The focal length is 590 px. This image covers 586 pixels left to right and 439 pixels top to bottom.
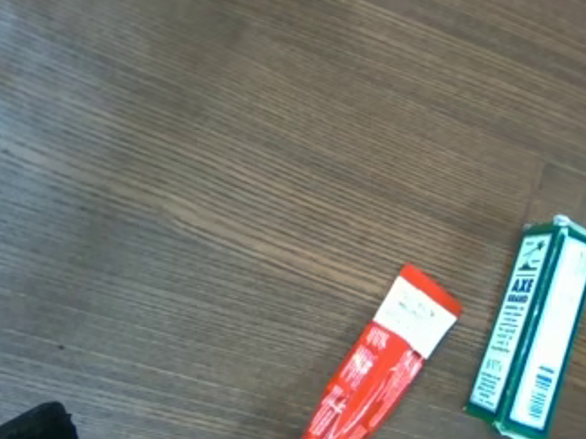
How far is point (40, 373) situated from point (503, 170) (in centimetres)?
22.6

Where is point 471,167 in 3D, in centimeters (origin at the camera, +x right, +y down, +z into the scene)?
(8.9, -2.6, 28.4)

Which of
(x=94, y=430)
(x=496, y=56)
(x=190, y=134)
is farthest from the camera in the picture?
(x=496, y=56)

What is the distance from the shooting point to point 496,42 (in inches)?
11.60

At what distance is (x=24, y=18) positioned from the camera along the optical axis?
0.264m

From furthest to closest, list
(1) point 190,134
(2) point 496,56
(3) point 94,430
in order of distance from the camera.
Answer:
(2) point 496,56
(1) point 190,134
(3) point 94,430

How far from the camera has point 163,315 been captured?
0.256 m

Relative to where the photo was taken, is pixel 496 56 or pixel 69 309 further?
pixel 496 56

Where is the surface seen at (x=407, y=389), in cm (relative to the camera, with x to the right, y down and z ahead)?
(5.3, 7.8, 26.5)

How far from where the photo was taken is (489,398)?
25.3 cm

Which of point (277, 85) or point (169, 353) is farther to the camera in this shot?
point (277, 85)

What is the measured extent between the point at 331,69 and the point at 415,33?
48mm

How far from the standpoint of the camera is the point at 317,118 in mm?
276

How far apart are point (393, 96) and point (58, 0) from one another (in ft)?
0.502

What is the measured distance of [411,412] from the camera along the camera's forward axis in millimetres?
265

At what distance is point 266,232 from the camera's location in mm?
266

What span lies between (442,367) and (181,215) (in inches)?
5.41

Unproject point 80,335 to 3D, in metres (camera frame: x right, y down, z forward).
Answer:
(-0.085, 0.047, 0.251)

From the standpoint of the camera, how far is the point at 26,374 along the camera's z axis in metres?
0.247

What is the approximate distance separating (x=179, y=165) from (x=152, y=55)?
0.051m

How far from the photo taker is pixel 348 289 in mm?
268

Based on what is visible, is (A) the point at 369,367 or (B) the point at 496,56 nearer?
(A) the point at 369,367

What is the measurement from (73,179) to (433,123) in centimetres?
16.4
